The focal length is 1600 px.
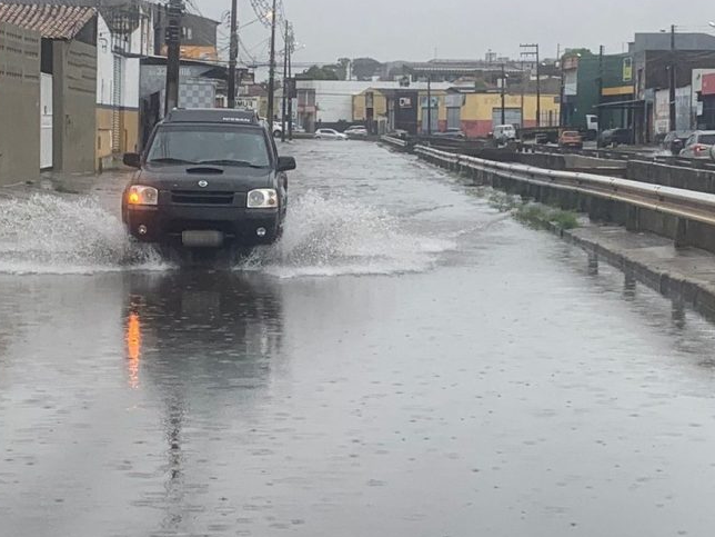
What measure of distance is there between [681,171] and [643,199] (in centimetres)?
820

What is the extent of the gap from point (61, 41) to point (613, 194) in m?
24.9

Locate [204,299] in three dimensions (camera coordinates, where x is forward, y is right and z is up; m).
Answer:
(15.40, -1.47, -0.30)

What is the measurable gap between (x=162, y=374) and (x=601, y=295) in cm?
676

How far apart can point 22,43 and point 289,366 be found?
31479 mm

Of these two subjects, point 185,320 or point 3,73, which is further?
point 3,73

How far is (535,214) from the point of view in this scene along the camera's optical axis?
2867 centimetres

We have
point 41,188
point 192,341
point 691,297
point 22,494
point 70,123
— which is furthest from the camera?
point 70,123

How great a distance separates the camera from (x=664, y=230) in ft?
73.2

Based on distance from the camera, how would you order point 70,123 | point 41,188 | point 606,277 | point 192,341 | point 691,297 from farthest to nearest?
point 70,123 > point 41,188 > point 606,277 > point 691,297 > point 192,341

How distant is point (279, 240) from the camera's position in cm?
1920

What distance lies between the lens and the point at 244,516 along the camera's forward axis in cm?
675

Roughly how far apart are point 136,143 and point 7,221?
4400cm

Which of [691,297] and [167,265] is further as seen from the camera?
[167,265]

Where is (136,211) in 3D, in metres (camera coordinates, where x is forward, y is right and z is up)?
(17.99, -2.50, 0.64)

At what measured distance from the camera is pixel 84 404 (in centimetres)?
944

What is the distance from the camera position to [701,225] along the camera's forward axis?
64.9 feet

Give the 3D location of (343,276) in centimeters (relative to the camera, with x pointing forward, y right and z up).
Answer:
(1759, -15, -9)

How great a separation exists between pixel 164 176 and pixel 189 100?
57.5 metres

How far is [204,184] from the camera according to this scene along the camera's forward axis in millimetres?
18143

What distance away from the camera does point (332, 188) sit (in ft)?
146

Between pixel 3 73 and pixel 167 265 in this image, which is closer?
pixel 167 265

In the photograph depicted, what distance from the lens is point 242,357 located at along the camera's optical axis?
11.5 m
